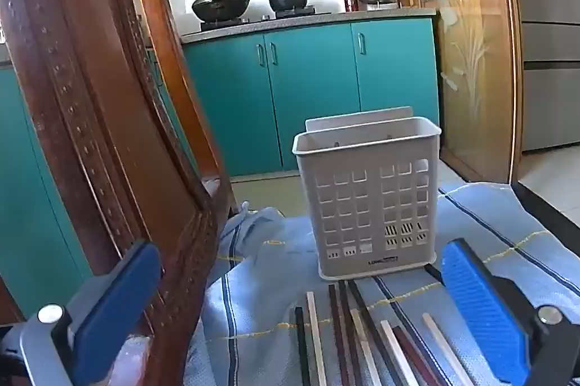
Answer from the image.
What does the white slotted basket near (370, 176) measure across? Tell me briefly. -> The breadth of the white slotted basket near (370, 176) is about 12.7 centimetres.
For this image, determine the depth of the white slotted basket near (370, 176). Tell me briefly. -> The white slotted basket near (370, 176) sits 31.6 centimetres from the camera.
